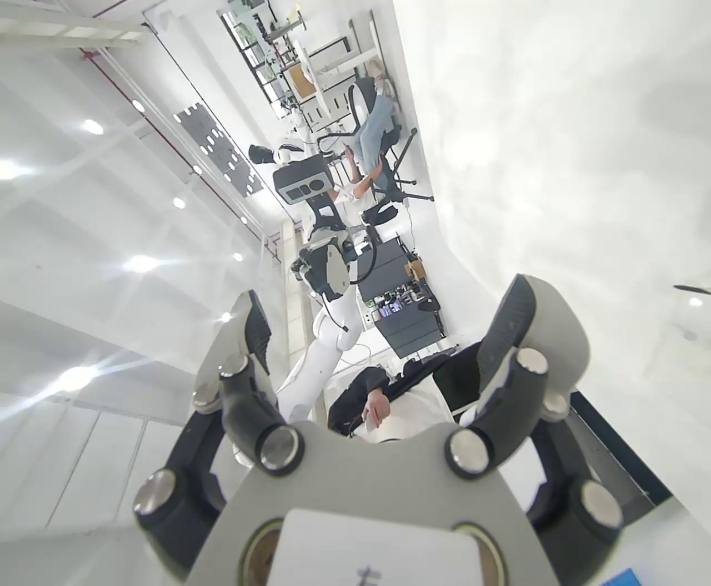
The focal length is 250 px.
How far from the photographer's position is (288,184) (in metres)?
0.292

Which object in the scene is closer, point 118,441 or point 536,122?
point 536,122

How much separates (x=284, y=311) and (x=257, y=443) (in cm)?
606.6

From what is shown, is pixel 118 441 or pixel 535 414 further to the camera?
pixel 118 441

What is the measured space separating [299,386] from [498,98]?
2.015 ft

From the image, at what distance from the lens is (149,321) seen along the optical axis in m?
3.405

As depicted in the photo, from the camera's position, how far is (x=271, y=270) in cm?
597.8

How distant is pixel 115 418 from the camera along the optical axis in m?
2.725

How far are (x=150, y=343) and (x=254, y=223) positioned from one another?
130.19 inches

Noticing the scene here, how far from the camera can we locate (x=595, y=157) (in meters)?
0.169

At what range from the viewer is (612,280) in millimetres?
200

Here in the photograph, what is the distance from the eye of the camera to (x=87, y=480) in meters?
2.349

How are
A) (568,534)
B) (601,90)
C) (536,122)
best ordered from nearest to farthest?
(568,534), (601,90), (536,122)

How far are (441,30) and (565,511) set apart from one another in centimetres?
36.6

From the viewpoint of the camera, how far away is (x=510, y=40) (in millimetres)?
189

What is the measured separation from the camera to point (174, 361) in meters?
3.493

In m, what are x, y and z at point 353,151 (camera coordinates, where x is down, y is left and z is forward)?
(-1.236, 0.240, 2.482)

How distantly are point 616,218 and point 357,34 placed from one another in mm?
3078

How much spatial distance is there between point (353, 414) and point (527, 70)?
1.204 metres

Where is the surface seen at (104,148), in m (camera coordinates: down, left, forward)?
(-1.835, 4.000, 3.628)

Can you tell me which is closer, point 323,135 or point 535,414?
point 535,414

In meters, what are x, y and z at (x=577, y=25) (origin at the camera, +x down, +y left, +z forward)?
(-0.145, -0.118, 0.144)

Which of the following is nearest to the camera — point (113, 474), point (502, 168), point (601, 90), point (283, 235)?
point (601, 90)
